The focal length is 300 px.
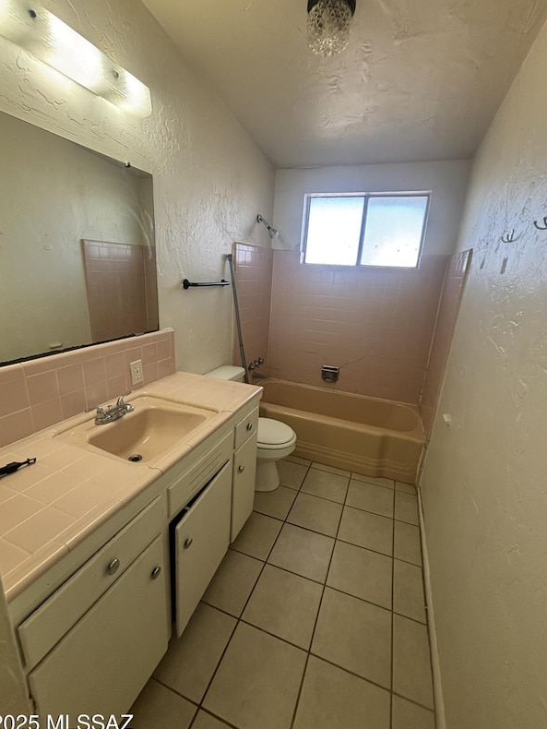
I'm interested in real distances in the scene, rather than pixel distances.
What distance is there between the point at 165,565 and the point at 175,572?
2.8 inches

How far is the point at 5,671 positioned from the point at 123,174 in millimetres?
1570

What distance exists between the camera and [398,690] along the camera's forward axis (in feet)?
3.75

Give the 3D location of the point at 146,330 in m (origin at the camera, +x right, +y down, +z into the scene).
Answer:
(-0.64, -0.17, 1.52)

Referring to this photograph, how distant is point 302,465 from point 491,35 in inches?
99.6

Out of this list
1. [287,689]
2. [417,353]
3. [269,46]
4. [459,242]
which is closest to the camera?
[287,689]

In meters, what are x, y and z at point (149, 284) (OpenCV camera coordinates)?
(-0.62, -0.40, 1.51)

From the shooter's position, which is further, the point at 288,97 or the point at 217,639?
the point at 288,97

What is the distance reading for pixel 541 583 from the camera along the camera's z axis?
67cm

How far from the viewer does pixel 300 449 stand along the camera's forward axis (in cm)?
253

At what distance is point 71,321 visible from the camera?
1174 millimetres

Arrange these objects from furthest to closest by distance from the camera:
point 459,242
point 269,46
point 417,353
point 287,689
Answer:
point 417,353, point 459,242, point 269,46, point 287,689

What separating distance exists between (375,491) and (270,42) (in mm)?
2606

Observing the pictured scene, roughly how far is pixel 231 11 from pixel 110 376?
5.12 ft

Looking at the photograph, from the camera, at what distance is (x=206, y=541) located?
124 centimetres

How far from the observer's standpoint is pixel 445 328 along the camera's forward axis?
225 cm

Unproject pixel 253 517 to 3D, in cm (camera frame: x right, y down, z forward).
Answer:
(-13, 95, 189)

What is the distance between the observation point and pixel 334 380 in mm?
3062

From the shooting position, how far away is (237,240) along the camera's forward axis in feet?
7.47

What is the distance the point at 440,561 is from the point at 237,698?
990 millimetres

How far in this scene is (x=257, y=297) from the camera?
9.18 ft

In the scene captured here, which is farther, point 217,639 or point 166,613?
point 217,639

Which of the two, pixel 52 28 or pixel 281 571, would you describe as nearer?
pixel 52 28
